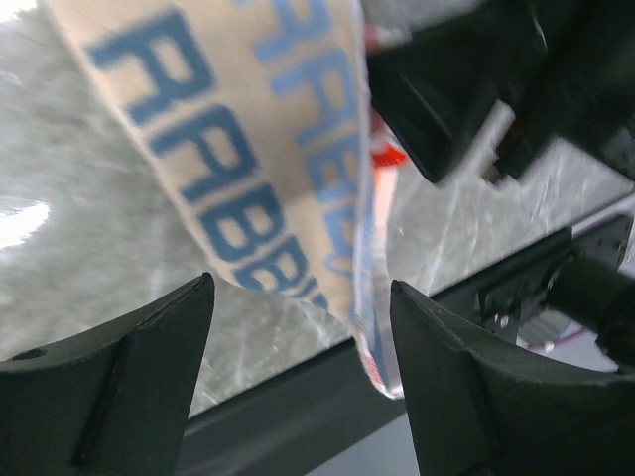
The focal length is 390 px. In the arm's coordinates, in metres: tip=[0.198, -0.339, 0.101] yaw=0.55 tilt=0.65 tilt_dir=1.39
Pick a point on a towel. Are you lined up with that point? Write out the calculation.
Towel: at (239, 96)
Going straight down, the gripper lands at: (249, 228)
Gap right in the image ~ -0.002 m
Gap up in the image ~ 0.064 m
Image right, in the arm's axes = (cos(yaw), sin(yaw)) = (cos(0.55), sin(0.55)) = (0.853, 0.523)
Image up, in the arm's axes = (-sin(yaw), cos(yaw)) = (-0.523, 0.853)
Move = gap right * image right + gap up * image up = -0.002 * (0.853, 0.523) + 0.064 * (-0.523, 0.853) = (-0.035, 0.054) m
New position = tip + move = (0.198, -0.339) + (-0.035, 0.054) = (0.163, -0.285) m
Length of the move = sqrt((-0.035)**2 + 0.054**2) = 0.064 m
Lined up (within 0.02 m)? 0.064 >= 0.02, so no
